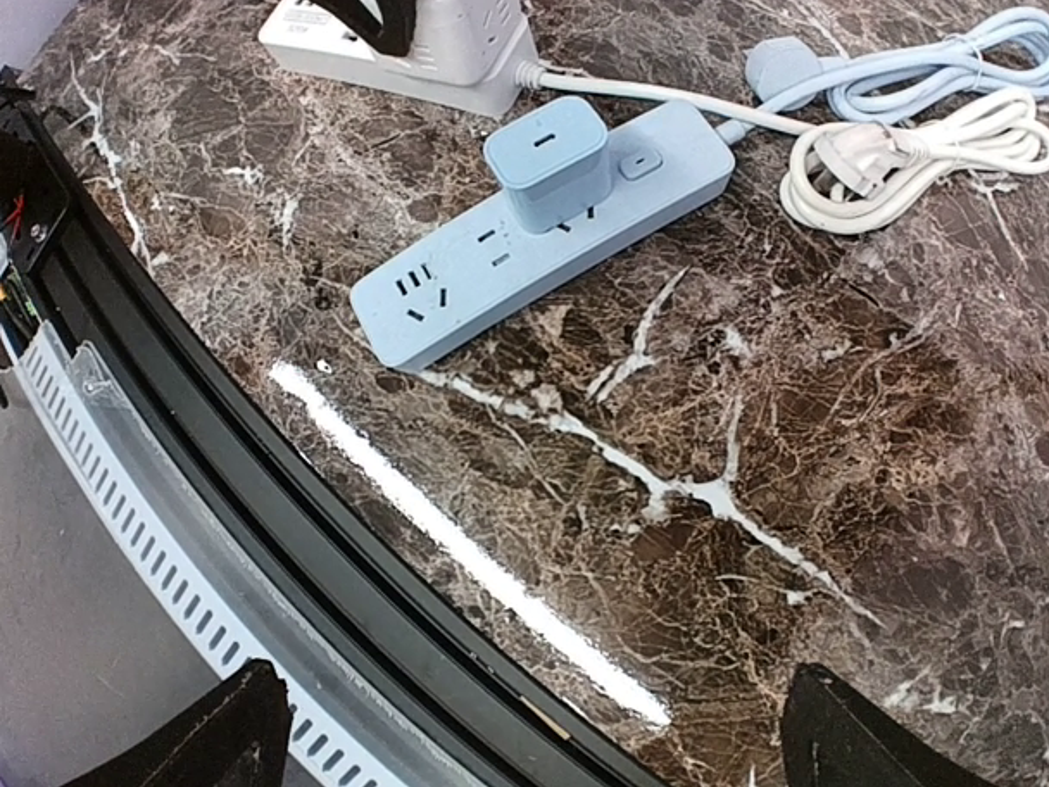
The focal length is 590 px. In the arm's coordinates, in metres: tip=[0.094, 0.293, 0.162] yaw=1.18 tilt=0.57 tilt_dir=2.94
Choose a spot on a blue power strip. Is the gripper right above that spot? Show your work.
Blue power strip: at (480, 266)
Going straight down, the gripper lands at: (583, 568)
Gap right in the picture ≈ -0.038 m
Gap up in the picture ≈ 0.125 m
Picture right, in the arm's axes = (cos(yaw), sin(yaw)) = (cos(1.18), sin(1.18)) = (0.381, 0.925)
Picture up, in the arm's axes = (-sin(yaw), cos(yaw)) = (-0.925, 0.381)
Move = gap right * picture right + gap up * picture up = -0.038 * (0.381, 0.925) + 0.125 * (-0.925, 0.381) = (-0.130, 0.012) m
Target = tip + move = (0.094, 0.293) + (-0.130, 0.012) = (-0.036, 0.305) m
Distance to move = sqrt((-0.130)^2 + 0.012^2) = 0.131 m
Lined up (within 0.02 m)? 0.131 >= 0.02, so no
